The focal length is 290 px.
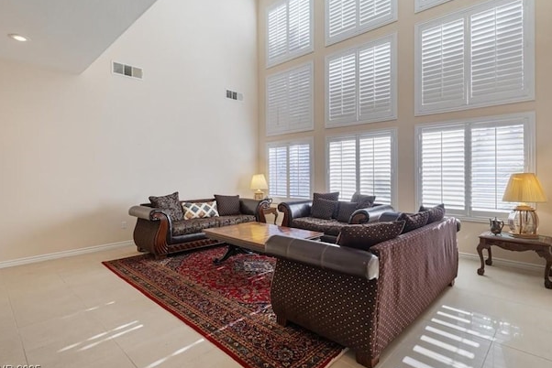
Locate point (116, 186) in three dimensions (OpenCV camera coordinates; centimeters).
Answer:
(-275, 4, 509)

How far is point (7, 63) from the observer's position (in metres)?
4.10

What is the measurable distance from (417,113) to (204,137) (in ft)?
13.7

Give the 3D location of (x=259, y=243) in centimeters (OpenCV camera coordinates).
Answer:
(-18, 66, 325)

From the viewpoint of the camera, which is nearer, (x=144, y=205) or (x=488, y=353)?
(x=488, y=353)

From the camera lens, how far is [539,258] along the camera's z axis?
366cm

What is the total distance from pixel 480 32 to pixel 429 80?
0.86 m

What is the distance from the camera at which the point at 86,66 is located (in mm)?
4331

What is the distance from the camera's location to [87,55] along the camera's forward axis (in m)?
3.88

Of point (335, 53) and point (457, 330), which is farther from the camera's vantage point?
point (335, 53)

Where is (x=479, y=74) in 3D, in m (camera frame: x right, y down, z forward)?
(2.93, -1.58, 4.12)

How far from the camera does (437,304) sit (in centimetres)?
277

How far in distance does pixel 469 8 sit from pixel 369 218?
3.42 meters

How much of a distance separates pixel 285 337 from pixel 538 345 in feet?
6.04

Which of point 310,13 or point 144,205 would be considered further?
point 310,13

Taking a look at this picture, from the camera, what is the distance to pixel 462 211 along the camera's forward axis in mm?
4268

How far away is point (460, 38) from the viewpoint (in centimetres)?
428

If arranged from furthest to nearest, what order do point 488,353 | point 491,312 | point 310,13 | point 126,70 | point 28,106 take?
point 310,13
point 126,70
point 28,106
point 491,312
point 488,353

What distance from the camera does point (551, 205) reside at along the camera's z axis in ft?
11.8

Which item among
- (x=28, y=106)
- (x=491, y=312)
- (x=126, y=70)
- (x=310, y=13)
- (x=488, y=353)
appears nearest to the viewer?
(x=488, y=353)

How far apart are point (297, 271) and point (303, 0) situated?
638cm

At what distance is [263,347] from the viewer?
207 cm

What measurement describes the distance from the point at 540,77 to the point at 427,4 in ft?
6.67
